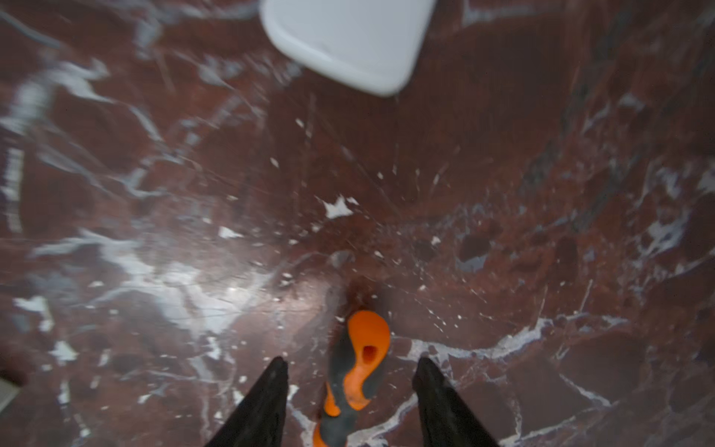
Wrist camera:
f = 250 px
**Question:** Depth of the surface at column 518, row 46 from the viewer in cm?
**Answer:** about 10.8cm

**Question:** Which is the closer of the two, the surface at column 522, row 106 or the surface at column 335, row 25?
**Answer:** the surface at column 335, row 25

**Question:** what depth is the surface at column 555, row 402 at
Answer in cm.
**Answer:** about 17.0cm

**Question:** Check whether the distance from the camera to the surface at column 630, row 233 exceeds 6.9cm. Reply YES or NO.
**Answer:** YES

